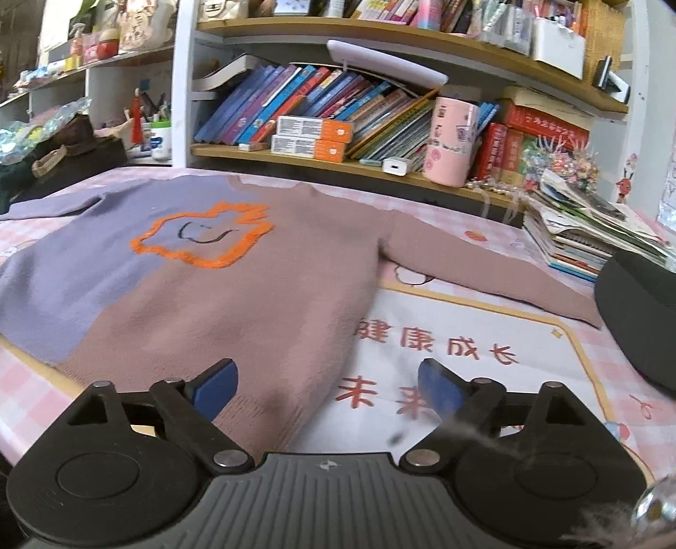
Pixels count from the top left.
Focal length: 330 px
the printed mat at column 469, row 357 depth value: 22.7 centimeters
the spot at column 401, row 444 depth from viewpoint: 16.0 centimeters
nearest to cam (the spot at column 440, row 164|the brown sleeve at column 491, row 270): the brown sleeve at column 491, row 270
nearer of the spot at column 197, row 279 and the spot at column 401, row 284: the spot at column 197, row 279
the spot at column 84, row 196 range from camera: 43.4 centimeters
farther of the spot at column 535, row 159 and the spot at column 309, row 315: the spot at column 535, row 159
